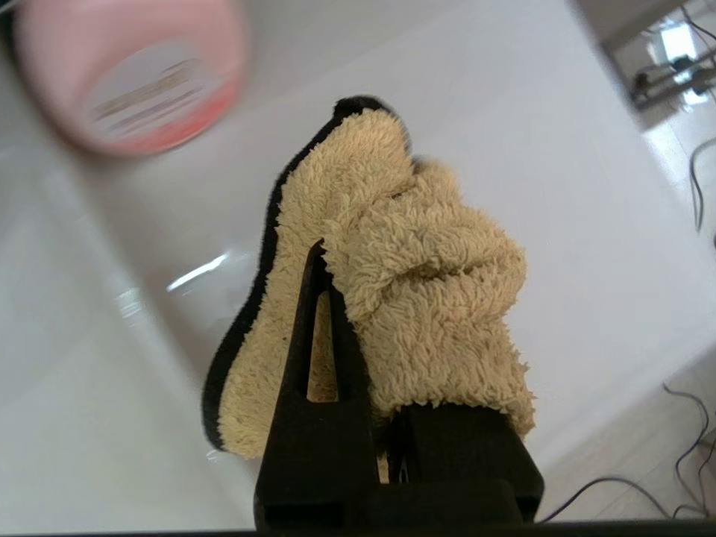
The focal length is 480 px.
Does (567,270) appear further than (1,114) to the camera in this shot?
Yes

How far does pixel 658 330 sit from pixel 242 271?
314 mm

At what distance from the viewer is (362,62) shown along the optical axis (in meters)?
0.343

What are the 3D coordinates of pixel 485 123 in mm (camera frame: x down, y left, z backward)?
(-106, -93, -357)

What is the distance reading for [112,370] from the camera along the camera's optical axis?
0.320 metres

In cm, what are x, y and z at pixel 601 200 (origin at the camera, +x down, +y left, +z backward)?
(-5.1, -18.2, -37.2)

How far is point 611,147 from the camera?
0.374 m

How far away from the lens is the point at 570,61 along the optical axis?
1.216ft

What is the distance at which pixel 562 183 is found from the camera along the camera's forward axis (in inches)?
14.43

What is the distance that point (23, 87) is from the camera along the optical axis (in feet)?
0.816

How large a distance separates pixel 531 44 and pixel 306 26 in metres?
0.168

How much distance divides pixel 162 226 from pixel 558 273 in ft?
0.929

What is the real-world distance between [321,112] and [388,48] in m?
0.069

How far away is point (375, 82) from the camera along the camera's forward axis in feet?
1.130

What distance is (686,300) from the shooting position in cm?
38.3

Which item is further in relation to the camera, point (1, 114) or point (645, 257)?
point (645, 257)

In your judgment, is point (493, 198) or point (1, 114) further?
point (493, 198)

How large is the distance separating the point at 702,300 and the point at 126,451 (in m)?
0.446

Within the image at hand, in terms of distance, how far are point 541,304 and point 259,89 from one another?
25.4 centimetres

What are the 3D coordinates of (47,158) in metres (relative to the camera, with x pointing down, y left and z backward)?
(-0.060, 0.169, -0.249)

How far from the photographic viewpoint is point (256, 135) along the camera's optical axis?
1.069 feet
